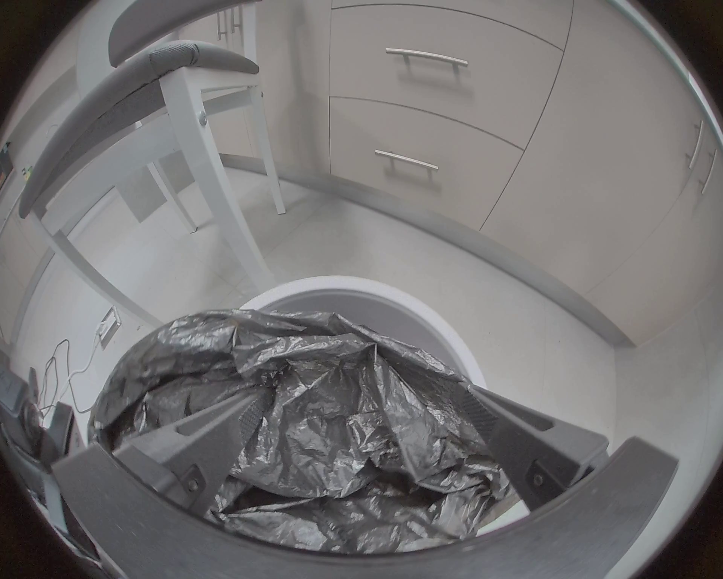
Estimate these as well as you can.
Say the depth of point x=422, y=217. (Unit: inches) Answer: Roughly 22.3 in.
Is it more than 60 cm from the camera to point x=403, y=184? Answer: No.
